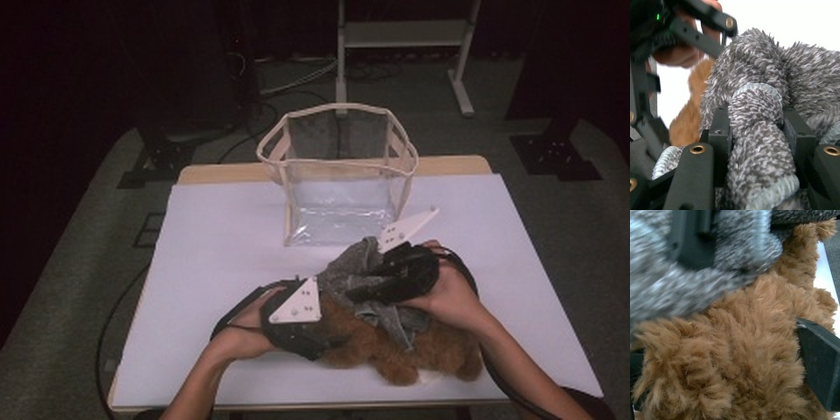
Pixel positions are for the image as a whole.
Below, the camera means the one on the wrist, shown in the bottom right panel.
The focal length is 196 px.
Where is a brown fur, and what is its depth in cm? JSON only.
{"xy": [723, 389], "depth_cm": 7.9}
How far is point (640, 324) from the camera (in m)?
0.095
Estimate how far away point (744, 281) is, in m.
0.114
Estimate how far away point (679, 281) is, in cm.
9.9
